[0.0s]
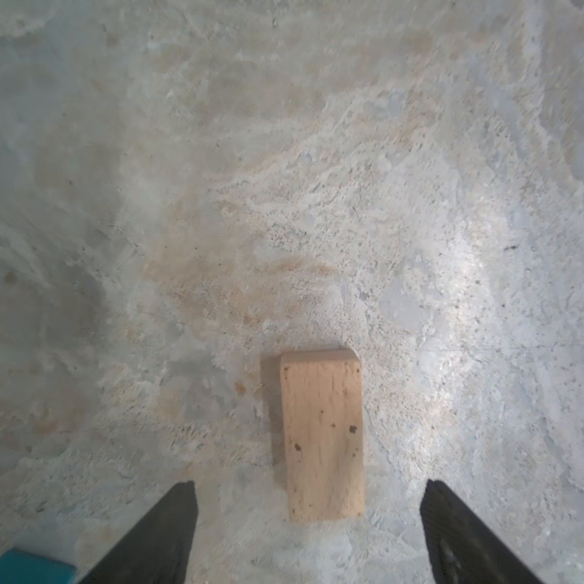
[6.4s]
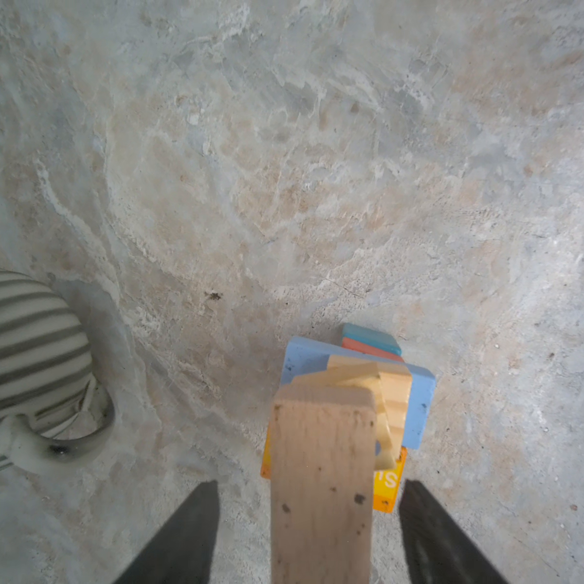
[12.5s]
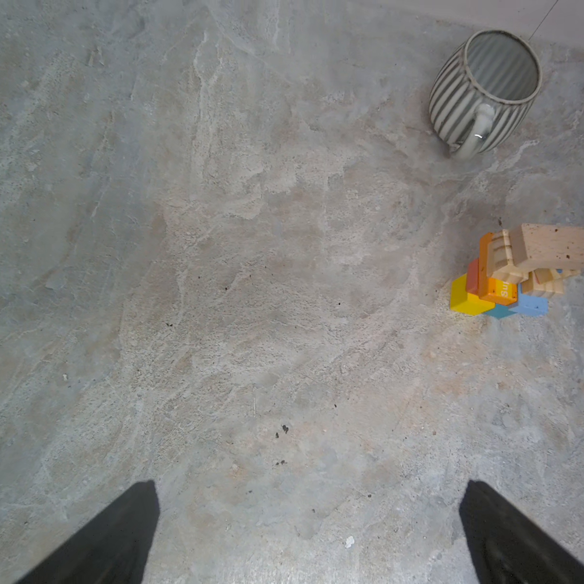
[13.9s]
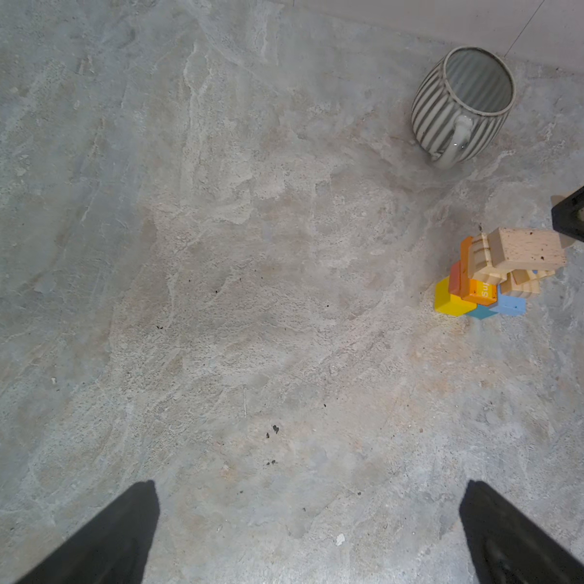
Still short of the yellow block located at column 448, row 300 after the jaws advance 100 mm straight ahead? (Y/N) Y.
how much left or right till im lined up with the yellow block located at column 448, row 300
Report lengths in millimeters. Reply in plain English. It comes to 144 mm right.
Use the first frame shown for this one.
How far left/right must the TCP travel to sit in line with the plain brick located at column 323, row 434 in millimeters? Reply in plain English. Best guess: 6 mm right.
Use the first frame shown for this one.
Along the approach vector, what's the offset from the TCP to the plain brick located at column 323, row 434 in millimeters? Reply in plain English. 28 mm from the fingertips.
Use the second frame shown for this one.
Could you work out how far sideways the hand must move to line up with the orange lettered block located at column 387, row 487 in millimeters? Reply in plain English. Looks like 33 mm right.
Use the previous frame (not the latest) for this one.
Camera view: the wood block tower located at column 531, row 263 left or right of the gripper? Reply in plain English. Right, as far as I can tell.
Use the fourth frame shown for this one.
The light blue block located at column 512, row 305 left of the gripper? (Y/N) N.
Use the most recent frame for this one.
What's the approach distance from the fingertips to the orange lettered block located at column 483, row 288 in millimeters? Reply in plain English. About 215 mm.
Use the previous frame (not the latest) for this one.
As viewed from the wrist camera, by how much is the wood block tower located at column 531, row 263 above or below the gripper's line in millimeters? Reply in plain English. Jog 5 mm up.
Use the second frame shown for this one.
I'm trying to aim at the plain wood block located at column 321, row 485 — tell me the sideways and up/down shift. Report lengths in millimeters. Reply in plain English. Slide 4 mm right and 7 mm up.
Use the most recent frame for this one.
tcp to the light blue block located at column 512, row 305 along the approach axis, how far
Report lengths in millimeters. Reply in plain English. Roughly 210 mm.
